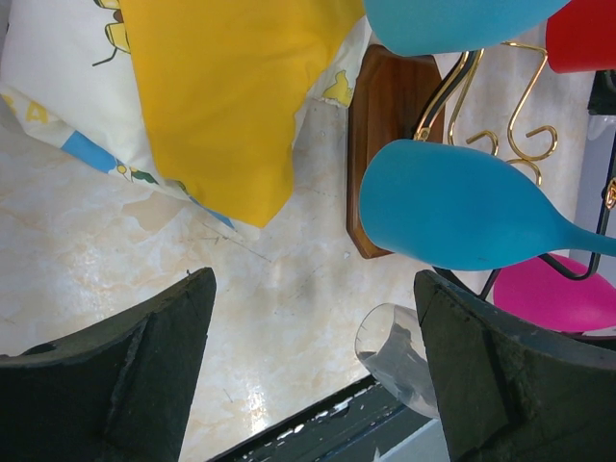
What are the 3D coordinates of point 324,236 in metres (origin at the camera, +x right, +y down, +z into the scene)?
(0.012, 0.005, 0.379)

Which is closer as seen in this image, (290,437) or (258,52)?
(258,52)

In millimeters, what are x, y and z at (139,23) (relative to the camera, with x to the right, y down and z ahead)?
(-103, -123, 220)

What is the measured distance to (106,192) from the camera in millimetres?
258

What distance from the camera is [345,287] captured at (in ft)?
1.34

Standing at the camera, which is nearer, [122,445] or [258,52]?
[122,445]

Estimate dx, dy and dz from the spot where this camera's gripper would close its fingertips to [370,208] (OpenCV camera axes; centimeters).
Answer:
(3.6, -3.4, 9.3)

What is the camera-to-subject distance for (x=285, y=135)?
0.892ft

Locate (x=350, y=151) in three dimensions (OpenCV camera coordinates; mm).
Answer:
(37, -79, 371)

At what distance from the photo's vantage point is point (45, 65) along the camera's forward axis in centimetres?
19.7

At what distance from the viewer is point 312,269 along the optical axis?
378 mm

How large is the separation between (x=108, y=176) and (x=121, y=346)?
212mm

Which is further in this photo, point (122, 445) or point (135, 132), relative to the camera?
point (135, 132)

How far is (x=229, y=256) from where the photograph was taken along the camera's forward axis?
322mm

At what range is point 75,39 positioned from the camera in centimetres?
20.3

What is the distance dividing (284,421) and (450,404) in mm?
336

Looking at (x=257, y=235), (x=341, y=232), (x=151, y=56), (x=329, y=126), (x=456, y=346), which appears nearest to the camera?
(x=456, y=346)

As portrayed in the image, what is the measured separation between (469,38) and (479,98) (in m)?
0.32

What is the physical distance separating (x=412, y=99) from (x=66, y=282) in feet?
1.14

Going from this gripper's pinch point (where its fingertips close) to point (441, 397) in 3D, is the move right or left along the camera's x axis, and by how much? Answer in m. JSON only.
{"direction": "right", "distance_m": 0.040}

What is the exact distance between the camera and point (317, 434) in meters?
0.43

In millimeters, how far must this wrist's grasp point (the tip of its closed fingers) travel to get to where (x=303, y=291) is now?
231

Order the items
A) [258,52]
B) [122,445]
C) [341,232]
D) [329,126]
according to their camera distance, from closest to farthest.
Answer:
[122,445]
[258,52]
[329,126]
[341,232]

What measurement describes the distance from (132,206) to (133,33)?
4.47 inches

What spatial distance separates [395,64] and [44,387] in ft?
1.24

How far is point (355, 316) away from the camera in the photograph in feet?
1.40

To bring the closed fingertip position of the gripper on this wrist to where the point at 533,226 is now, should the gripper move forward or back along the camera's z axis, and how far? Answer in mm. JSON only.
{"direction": "forward", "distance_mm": 39}
